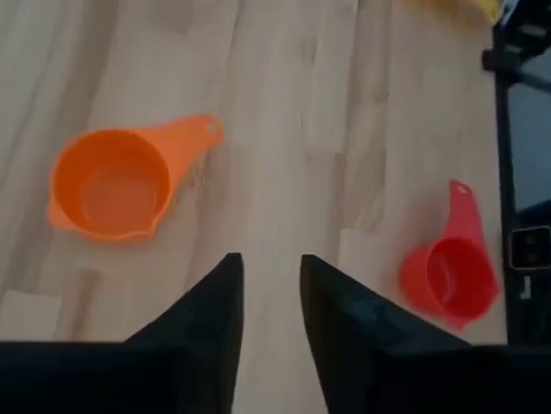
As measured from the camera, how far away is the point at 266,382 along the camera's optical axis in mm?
313

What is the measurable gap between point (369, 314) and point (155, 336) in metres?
0.039

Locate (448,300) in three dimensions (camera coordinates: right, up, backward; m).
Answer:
(0.169, -0.092, -0.378)

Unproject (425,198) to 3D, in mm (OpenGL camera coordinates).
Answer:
(160, 9, -412)

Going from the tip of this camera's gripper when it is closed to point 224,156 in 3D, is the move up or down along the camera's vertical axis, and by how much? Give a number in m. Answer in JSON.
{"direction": "up", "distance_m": 0.067}

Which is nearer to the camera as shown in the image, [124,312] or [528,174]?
[124,312]

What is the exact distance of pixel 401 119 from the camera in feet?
1.405

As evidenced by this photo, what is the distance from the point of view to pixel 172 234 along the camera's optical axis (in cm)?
31.7

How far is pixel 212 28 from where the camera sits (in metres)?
0.380

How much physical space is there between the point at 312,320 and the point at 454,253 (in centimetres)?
32.1

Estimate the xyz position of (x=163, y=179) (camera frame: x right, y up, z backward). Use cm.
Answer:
(-9.1, 2.2, -29.4)

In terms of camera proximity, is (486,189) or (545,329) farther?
(486,189)

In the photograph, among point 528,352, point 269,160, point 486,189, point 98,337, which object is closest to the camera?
point 528,352

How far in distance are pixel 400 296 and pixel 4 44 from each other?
434 millimetres

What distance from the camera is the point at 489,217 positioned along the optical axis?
435 millimetres

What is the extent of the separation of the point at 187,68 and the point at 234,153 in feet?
0.319

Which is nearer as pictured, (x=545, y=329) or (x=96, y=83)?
(x=96, y=83)

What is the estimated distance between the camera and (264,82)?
15.09 inches

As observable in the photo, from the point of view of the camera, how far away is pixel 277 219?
0.352m

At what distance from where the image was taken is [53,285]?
0.277 m

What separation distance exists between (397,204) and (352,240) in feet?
0.224

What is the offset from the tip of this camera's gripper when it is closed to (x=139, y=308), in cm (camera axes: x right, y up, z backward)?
(-11.2, -6.3, -18.4)

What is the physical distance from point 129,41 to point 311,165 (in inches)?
8.41

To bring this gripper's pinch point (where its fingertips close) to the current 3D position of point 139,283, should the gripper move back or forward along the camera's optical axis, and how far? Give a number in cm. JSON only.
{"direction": "forward", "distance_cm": 18.9}

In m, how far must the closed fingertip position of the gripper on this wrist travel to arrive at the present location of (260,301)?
0.227

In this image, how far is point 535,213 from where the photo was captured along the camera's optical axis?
45.6 cm

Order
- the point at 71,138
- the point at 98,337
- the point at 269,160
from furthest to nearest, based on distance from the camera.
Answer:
the point at 269,160, the point at 71,138, the point at 98,337
